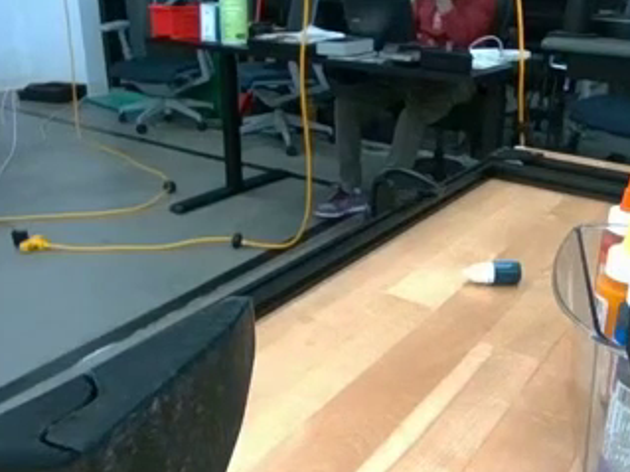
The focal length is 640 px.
What is the depth value of pixel 245,113?
Answer: 411 cm
Need to know the nearer one: pixel 78,46 or pixel 577,182.
Answer: Pixel 577,182
Checking: how far is pixel 99,226 from my camera right now?
Answer: 293 cm
